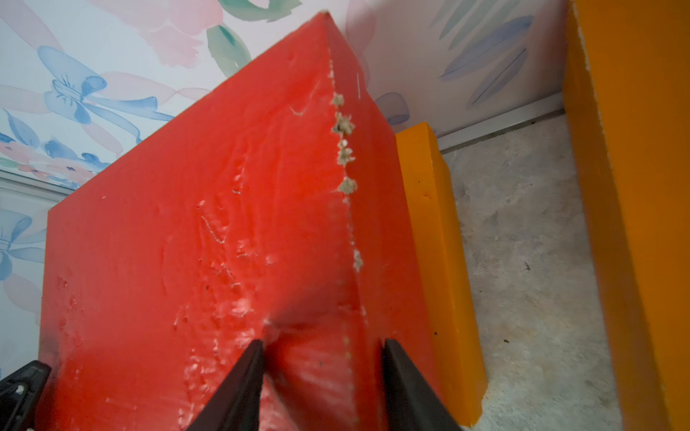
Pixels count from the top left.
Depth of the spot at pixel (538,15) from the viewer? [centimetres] It's 22.7 cm away.
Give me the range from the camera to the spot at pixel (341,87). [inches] I'd say 4.1 in.
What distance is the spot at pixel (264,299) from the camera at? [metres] The spot at pixel (264,299) sits about 0.110 m away.
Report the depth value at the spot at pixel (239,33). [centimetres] Estimated at 25.0 cm.
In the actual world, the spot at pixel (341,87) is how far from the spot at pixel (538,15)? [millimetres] They're about 259 mm apart.
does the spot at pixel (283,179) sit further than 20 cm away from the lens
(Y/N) N
